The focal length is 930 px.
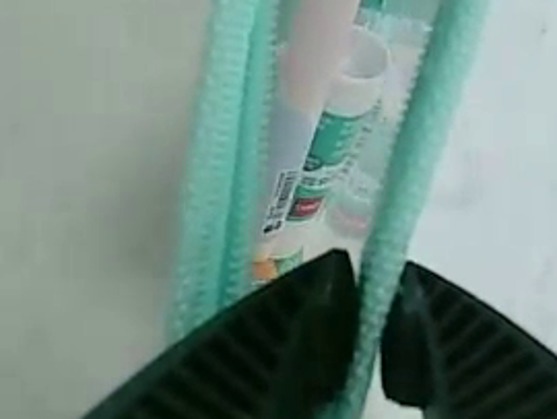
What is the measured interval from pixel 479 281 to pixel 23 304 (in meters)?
0.156

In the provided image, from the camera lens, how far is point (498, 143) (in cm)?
31.2

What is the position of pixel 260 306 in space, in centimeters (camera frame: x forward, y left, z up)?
(12.3, 0.2, -1.2)

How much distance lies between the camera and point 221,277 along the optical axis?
5.68 inches

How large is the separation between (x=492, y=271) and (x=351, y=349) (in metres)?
0.185

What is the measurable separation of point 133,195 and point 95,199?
0.013m

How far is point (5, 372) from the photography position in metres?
0.337

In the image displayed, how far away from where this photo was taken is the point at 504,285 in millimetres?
310

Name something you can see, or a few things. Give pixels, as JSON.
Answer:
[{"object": "glue stick", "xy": [324, 46]}]

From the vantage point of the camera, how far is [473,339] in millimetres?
117

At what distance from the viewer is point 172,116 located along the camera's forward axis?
13.09 inches

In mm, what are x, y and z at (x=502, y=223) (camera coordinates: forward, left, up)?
(311, -75, -5)

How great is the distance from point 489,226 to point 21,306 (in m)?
0.163

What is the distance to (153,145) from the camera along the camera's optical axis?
1.093 ft

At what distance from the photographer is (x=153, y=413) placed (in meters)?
0.102
